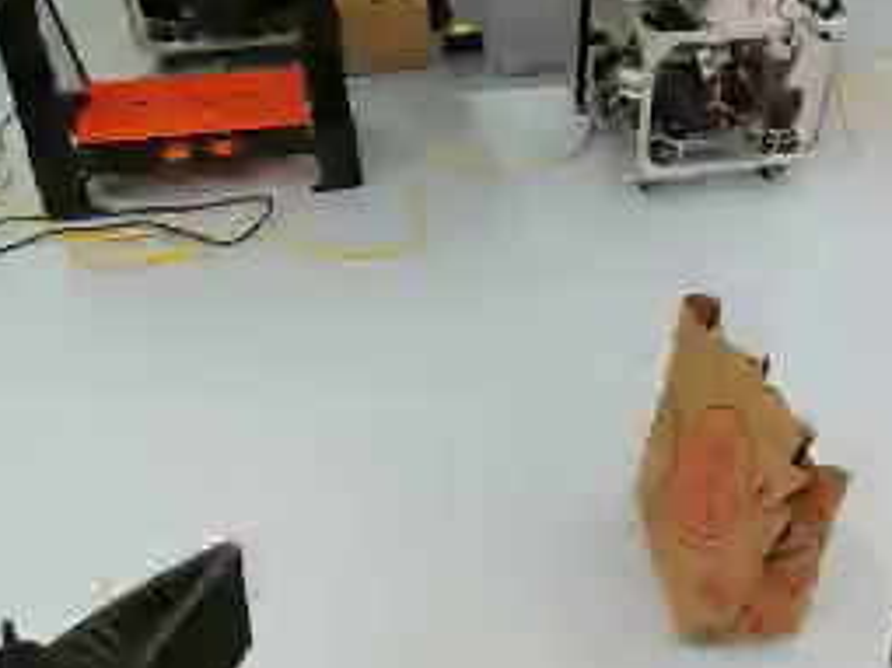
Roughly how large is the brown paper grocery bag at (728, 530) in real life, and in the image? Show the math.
Physical span ≈ 37.6 cm
Edge pixels: (701, 642), (769, 371)
Span in pixels = sqrt((769 - 701)^2 + (642 - 371)^2) = 279 px
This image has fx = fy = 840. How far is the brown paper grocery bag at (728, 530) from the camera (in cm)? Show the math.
Depth = focal length * physical span / span in pixels = 840 * 37.6 / 279 = 113.2 cm
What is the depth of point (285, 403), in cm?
152.0
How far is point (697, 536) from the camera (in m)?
1.16
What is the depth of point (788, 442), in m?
1.02
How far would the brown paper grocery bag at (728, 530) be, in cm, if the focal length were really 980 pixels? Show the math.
Depth = focal length * physical span / span in pixels = 980 * 37.6 / 279 = 132.1 cm
